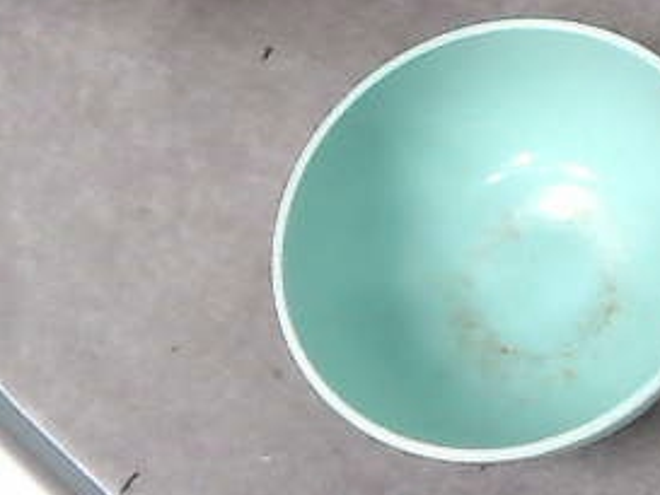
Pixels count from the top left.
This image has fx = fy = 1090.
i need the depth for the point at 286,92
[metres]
0.39 m
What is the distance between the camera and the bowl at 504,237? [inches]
13 in
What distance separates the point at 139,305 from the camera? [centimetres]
38 cm
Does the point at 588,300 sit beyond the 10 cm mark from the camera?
yep
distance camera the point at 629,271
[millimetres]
300 mm
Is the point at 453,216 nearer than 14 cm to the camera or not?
nope
